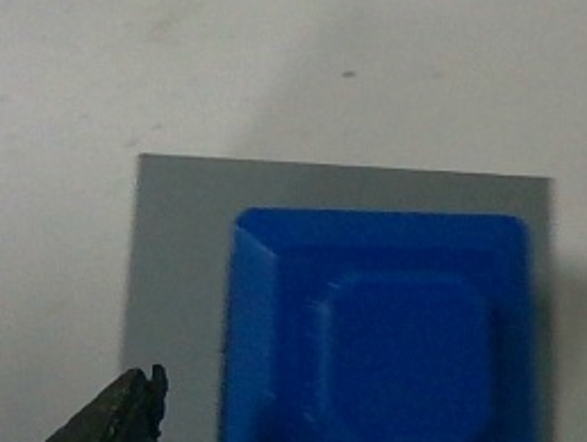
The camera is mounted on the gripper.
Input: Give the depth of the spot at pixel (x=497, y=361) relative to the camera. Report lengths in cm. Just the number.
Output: 12.5
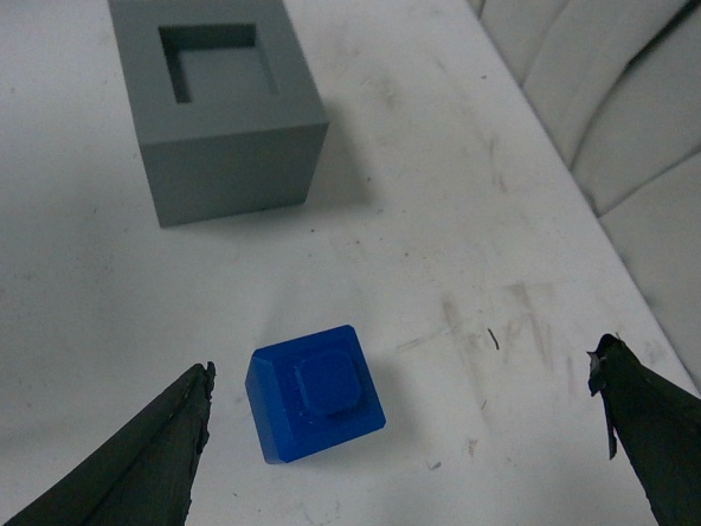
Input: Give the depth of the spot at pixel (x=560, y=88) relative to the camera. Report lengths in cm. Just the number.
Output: 35.1
